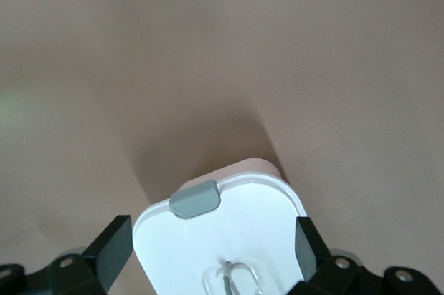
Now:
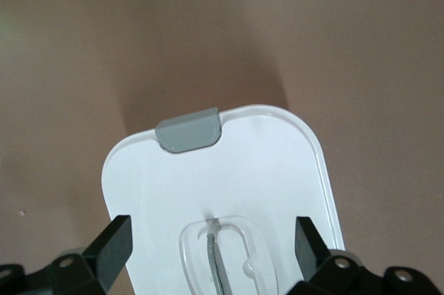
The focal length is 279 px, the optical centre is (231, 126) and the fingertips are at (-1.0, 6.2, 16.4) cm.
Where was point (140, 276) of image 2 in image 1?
out of view
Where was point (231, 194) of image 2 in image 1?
[236, 242]
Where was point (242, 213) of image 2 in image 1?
[247, 255]
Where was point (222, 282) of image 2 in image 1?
out of view
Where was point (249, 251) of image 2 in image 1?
[258, 280]
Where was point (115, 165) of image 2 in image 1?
[142, 233]
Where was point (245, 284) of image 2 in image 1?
out of view
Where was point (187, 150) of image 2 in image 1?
[196, 215]
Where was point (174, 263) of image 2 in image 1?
out of view
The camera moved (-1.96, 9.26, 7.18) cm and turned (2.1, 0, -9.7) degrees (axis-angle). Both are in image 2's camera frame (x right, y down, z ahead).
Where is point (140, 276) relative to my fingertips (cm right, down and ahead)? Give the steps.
Match in image 1: out of view, so can't triangulate
Depth by eye: about 31.2 cm
Right of the camera: about -10.3 cm
Down from the camera: about 17.0 cm
Offset = (right, down, depth) - fingertips = (-10.3, 17.0, 31.2) - (-1.0, 6.2, 16.4) = (-9.3, 10.8, 14.8) cm
Between the fingers? no
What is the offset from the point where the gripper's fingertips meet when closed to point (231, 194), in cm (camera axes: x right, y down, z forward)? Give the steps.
Match in image 1: (236, 242)
Lens distortion: small
Without the rotation = (236, 242) rotated by (-2.1, 0, 9.7) degrees = (215, 253)
Shift in y = 253 - 194 = 59 px
Pixels from centre = 253 - 126 = 127 px
Depth = (focal length * move down - pixels from centre * move ahead) / shift = (279 * 9.26 - 127 * 7.18) / 59 = (2583.54 - 911.86) / 59 = 1671.68 / 59 = 28.3 cm
Right of the camera = (x - centre x) * depth / focal length = (231 - 231) * 28.3 / 279 = 0.0 cm
Down from the camera = (y - centre y) * depth / focal length = (194 - 126) * 28.3 / 279 = 6.9 cm
Offset = (right, down, depth) - fingertips = (0.0, 6.9, 28.3) - (-1.0, 6.2, 16.4) = (1.0, 0.7, 11.9) cm
Between the fingers? no
